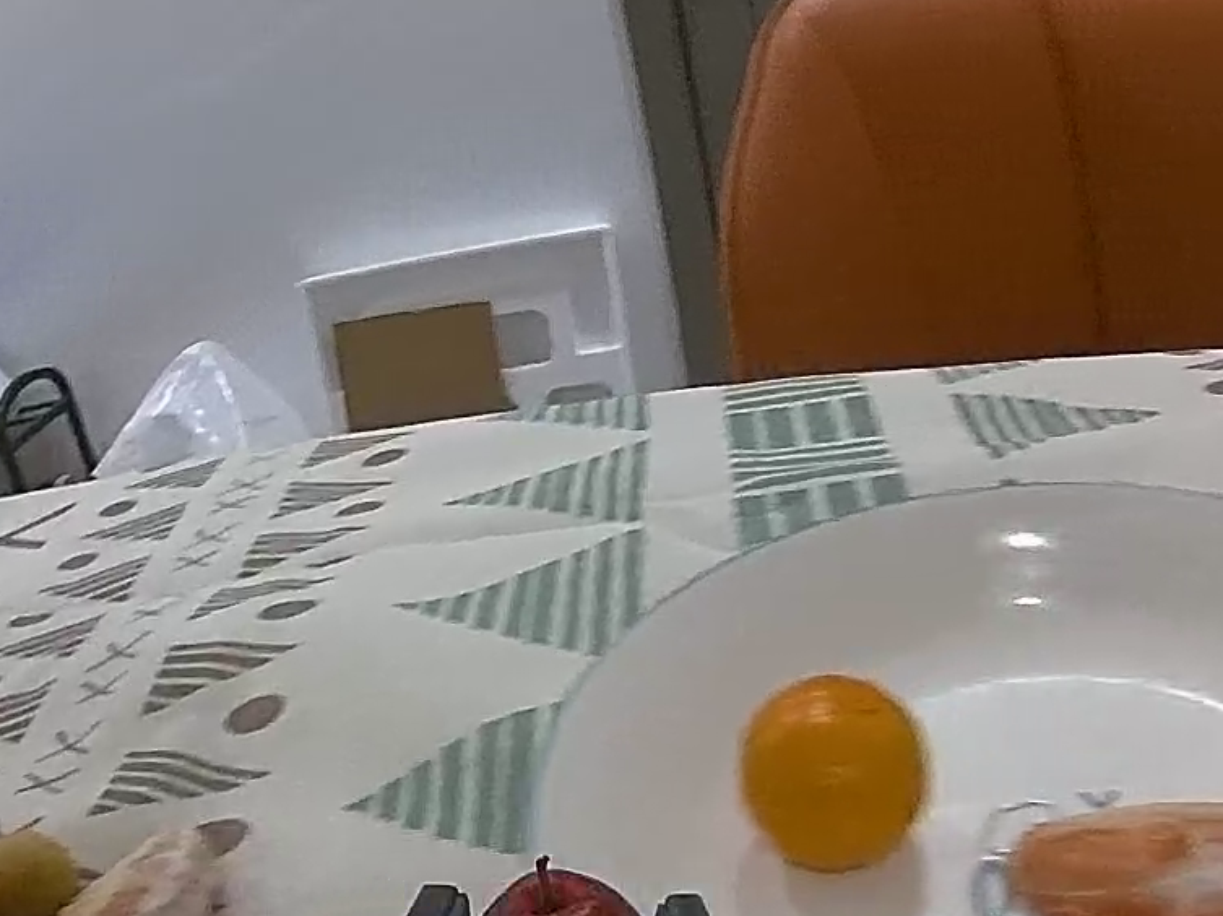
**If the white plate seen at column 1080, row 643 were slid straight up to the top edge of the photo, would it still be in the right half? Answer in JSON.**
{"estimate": "yes"}

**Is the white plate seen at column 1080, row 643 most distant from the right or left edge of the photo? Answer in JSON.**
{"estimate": "left"}

